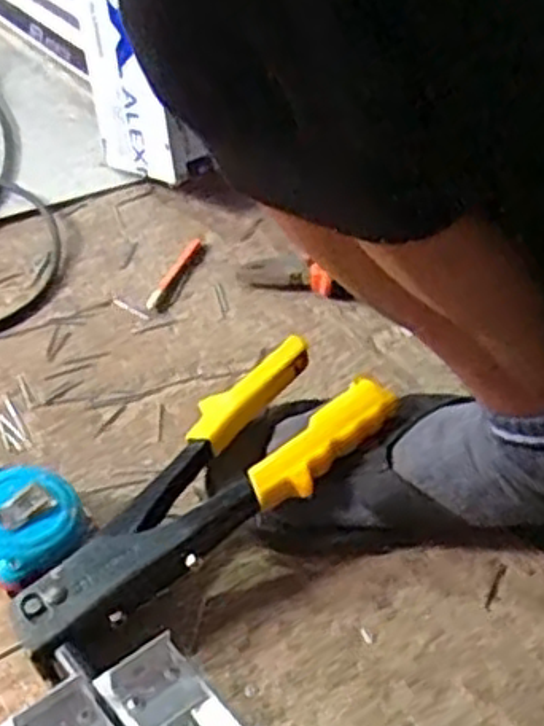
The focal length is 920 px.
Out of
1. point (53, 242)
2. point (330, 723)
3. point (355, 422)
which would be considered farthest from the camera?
point (53, 242)

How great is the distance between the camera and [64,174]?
0.80 meters

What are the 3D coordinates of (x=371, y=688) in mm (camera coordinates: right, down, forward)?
(52, 170, 482)

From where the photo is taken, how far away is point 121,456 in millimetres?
583

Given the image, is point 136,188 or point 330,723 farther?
point 136,188

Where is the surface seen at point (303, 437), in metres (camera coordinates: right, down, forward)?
(0.017, 0.042, 0.527)

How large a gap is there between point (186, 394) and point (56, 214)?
231 mm

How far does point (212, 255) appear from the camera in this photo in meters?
0.74

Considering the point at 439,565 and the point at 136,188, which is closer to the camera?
the point at 439,565

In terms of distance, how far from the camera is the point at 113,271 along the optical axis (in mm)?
716

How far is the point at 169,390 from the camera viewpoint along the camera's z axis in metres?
0.63

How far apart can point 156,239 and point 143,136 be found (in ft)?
0.29

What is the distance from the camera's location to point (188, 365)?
0.65m

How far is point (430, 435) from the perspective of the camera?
527 millimetres

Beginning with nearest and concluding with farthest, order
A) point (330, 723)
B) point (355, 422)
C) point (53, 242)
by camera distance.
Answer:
point (330, 723) < point (355, 422) < point (53, 242)

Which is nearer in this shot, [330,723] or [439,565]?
[330,723]

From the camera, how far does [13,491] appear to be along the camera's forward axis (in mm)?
510

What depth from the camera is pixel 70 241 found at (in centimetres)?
74.1

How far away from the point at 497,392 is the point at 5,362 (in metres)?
0.34

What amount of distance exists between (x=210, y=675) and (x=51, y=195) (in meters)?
0.45

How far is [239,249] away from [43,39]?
38.1 centimetres

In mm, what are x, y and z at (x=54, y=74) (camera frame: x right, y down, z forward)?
(-218, -289, 921)

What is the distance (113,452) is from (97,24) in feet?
1.21
